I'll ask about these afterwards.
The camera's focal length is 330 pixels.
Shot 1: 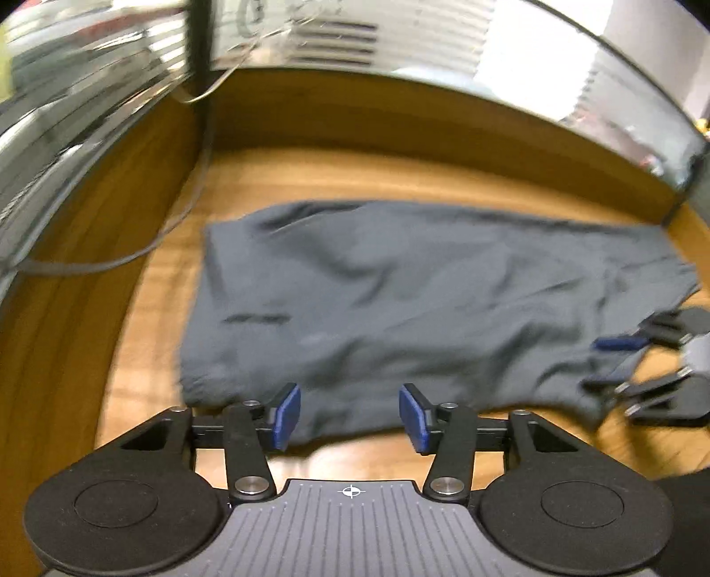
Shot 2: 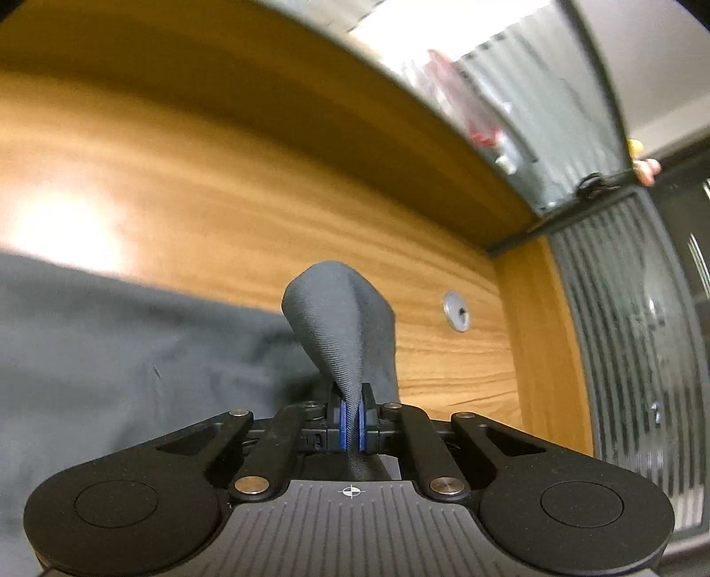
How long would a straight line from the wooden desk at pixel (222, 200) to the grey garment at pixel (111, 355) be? ~15 centimeters
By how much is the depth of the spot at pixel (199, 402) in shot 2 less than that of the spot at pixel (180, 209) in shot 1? 13 centimeters
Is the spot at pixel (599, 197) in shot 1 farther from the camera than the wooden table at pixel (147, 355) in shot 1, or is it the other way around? the spot at pixel (599, 197) in shot 1
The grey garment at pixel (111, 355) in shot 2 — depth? ~14 centimeters
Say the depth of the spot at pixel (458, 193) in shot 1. ~39 centimeters
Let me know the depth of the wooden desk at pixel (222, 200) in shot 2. ~23 centimeters
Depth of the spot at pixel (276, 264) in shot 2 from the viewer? ~25 centimeters
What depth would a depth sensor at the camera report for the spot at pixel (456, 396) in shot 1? ~21 centimeters
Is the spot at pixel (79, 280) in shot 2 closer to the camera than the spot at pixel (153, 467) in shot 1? nope
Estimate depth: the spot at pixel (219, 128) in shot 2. ~25 centimeters
